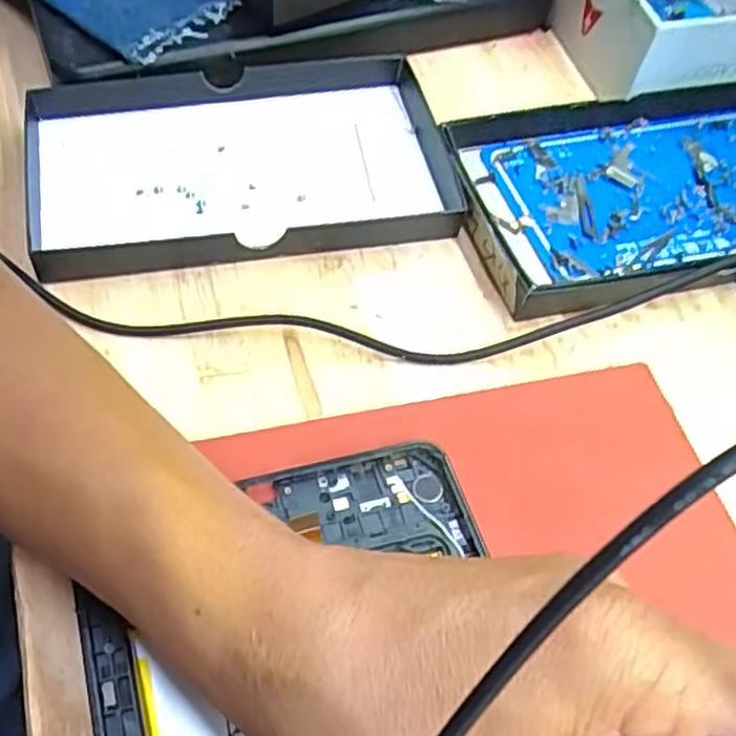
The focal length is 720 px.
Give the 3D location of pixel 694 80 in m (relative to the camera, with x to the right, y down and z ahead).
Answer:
(0.144, -0.126, 0.369)

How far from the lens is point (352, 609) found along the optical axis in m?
0.146

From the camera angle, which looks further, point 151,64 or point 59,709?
point 151,64

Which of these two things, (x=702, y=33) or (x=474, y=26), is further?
(x=474, y=26)

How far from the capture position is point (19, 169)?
0.381 m

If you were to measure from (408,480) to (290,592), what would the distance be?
0.093 m

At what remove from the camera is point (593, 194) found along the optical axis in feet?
1.100

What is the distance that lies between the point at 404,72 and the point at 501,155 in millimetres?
70

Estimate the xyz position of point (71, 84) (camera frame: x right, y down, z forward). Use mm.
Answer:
(-135, -126, 334)

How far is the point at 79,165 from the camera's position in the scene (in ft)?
1.251

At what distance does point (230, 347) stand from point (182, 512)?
4.80 inches

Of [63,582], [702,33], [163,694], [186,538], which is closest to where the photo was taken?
[186,538]

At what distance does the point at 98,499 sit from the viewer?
0.159 meters

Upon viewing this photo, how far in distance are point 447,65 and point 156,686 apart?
0.327m

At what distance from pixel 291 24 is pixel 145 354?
179 mm

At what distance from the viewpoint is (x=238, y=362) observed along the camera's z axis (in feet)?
0.889

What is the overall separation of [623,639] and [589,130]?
0.924ft

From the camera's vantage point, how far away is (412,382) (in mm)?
282

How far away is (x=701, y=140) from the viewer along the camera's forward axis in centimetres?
36.6

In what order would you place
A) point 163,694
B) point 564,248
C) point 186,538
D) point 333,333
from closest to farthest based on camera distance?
point 186,538, point 163,694, point 333,333, point 564,248

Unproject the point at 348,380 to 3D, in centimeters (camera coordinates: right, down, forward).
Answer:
(-0.9, 0.6, 28.3)

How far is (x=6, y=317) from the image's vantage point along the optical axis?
19.2 cm

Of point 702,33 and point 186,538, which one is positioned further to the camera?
point 702,33
